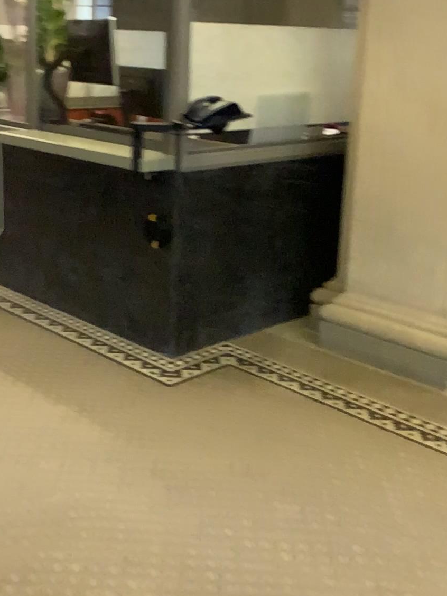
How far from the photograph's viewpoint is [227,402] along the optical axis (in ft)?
12.0

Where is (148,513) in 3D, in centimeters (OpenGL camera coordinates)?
(-25, -70, -278)

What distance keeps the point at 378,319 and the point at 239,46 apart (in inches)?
57.8

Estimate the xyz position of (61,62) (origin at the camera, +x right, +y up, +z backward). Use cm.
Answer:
(-94, 137, -473)

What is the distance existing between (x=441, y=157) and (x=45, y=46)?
2.38 m

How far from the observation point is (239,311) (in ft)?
14.4

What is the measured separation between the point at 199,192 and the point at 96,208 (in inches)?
23.9

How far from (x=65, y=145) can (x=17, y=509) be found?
193 centimetres

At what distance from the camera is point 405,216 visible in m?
3.92

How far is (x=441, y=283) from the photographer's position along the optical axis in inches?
154

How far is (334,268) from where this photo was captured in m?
4.77

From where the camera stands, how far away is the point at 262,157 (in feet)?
13.8

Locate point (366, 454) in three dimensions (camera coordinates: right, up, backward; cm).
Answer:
(53, -58, -324)

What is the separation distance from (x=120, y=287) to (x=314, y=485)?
166cm

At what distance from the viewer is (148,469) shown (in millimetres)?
3048

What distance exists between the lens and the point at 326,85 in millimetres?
4552

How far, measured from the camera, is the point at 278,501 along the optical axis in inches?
114
